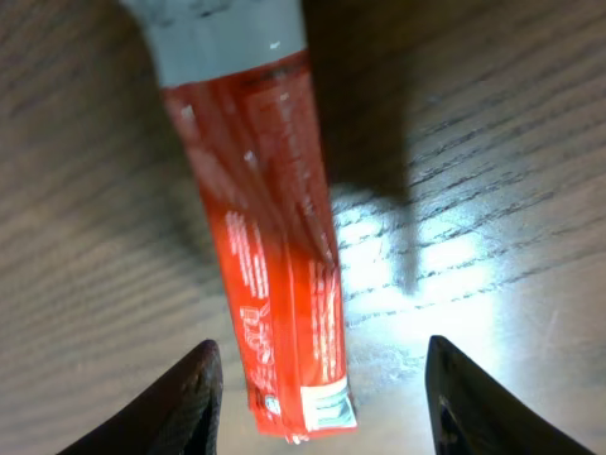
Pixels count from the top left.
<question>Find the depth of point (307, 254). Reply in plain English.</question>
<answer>Roughly 80mm.</answer>
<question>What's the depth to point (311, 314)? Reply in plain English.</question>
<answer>86mm from the camera.</answer>
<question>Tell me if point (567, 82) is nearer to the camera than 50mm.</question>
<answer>no</answer>
